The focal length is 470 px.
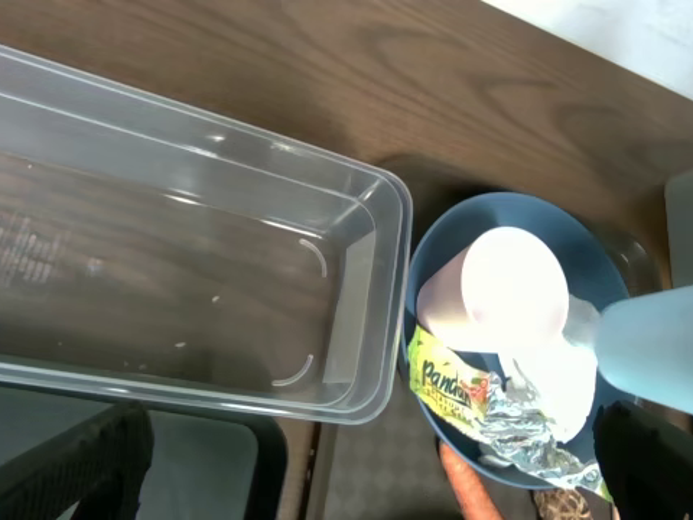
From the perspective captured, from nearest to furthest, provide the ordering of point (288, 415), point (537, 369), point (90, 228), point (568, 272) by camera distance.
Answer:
1. point (288, 415)
2. point (90, 228)
3. point (537, 369)
4. point (568, 272)

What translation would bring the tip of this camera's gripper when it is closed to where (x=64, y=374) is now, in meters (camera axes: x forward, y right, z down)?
(0.089, -0.112, 0.010)

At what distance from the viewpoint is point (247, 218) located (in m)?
0.321

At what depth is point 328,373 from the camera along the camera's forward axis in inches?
11.53

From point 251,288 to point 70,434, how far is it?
0.760ft

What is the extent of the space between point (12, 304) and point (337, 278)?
0.187 metres

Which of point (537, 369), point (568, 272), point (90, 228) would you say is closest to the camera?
point (90, 228)

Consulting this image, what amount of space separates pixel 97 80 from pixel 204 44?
0.153m

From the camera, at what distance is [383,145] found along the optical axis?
0.374 metres

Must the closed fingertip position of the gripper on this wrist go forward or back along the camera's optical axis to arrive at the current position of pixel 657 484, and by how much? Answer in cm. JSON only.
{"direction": "back", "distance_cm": 2.1}

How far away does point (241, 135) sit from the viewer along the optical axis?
23.5cm

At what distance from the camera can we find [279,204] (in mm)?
302

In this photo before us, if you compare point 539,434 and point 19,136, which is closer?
point 19,136

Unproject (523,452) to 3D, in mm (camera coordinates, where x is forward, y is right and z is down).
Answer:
(287, 112, 122)

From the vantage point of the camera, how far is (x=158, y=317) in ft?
0.945

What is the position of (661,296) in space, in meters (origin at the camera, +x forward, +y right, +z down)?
(0.246, 0.174, 0.020)

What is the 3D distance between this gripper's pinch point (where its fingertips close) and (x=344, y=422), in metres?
0.125

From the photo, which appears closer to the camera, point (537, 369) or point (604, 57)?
point (537, 369)

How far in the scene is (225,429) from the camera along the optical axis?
28.2cm

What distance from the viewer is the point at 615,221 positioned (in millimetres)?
437

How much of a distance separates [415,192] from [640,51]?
33.1cm

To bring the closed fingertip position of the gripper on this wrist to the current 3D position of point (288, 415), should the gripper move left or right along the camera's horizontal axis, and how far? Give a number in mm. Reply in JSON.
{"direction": "left", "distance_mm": 31}

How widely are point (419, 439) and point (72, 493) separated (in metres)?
0.275

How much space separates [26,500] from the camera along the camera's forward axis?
0.065 metres

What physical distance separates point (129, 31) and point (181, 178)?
0.129 metres

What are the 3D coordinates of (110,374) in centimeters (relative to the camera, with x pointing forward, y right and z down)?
(27.1, -13.2, 6.4)

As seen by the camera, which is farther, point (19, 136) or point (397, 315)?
point (19, 136)
